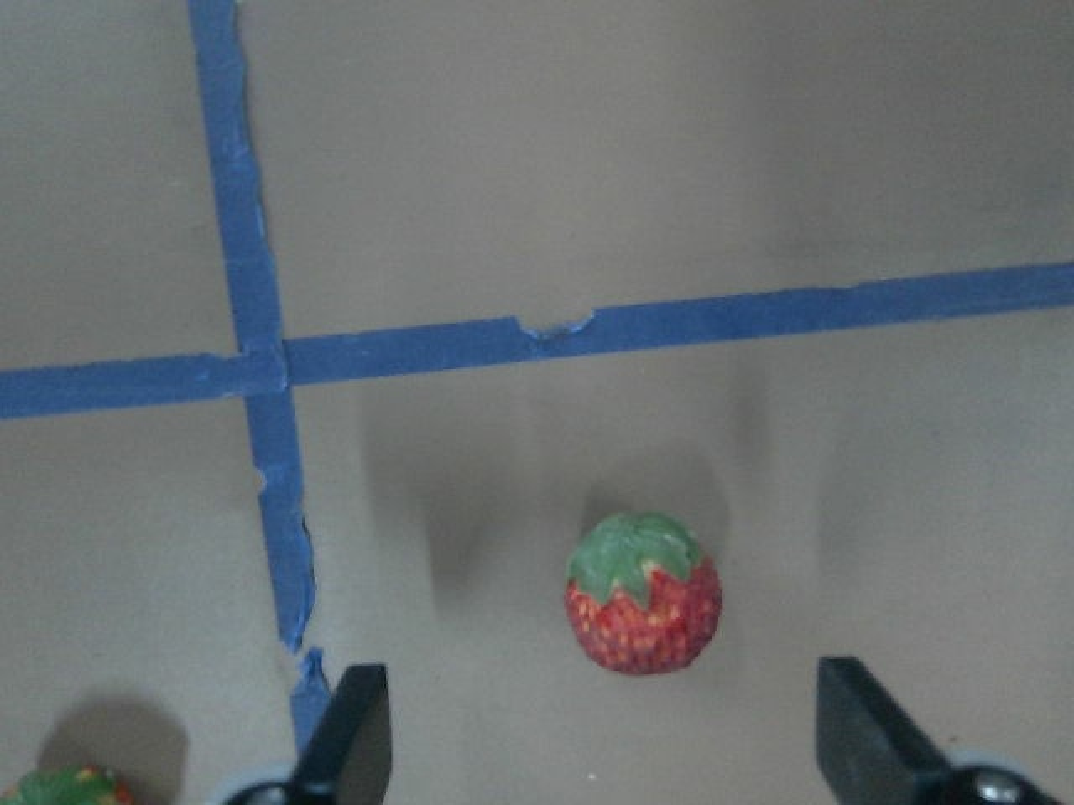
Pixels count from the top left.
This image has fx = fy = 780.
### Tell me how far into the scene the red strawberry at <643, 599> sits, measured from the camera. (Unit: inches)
approximately 5.9 inches

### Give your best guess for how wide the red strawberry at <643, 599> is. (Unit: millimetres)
approximately 31 millimetres

